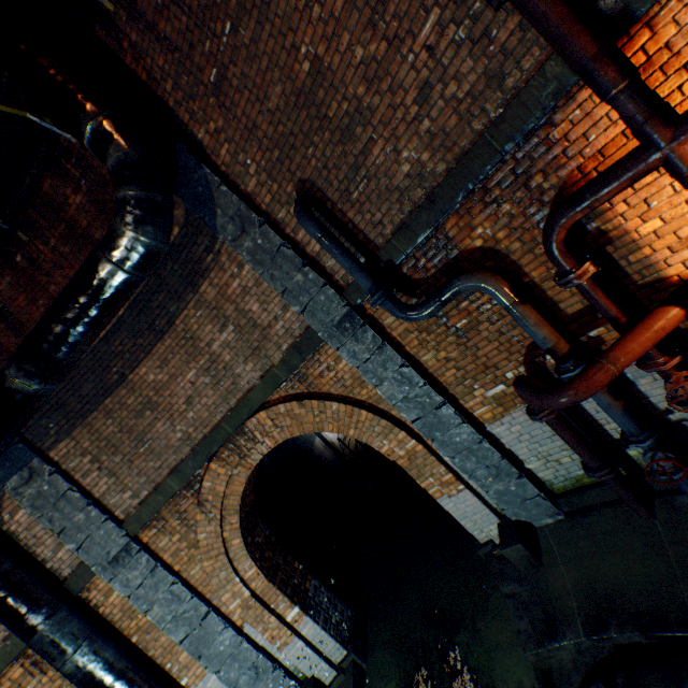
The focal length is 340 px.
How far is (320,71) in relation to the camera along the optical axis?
3.55 metres

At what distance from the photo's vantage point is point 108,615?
18.6ft

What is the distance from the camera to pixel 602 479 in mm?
4176

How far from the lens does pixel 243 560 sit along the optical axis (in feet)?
20.1

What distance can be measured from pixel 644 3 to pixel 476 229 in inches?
72.2

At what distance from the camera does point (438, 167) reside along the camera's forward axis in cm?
350

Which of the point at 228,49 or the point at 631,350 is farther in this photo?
the point at 228,49

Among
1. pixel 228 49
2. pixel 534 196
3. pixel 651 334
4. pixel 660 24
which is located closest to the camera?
pixel 660 24

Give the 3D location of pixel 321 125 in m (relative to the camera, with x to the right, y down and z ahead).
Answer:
(-0.25, -2.44, 3.84)

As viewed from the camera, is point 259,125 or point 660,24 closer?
point 660,24

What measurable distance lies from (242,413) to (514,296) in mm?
4437

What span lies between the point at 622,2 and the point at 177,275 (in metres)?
5.62

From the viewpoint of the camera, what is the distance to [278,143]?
4180 mm

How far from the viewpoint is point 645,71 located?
2.35m

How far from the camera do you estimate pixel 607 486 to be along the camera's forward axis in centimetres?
448

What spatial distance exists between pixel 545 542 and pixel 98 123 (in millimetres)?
7753

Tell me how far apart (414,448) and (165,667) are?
5.54 metres

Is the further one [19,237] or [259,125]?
[19,237]

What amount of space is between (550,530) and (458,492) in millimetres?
1312

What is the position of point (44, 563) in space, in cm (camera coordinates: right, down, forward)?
(-485, 356, 557)

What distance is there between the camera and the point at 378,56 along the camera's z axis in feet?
10.5

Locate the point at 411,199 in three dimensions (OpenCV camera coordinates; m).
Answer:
(0.75, -1.61, 3.82)

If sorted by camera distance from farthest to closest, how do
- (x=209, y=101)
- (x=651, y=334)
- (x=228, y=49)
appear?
(x=209, y=101), (x=228, y=49), (x=651, y=334)
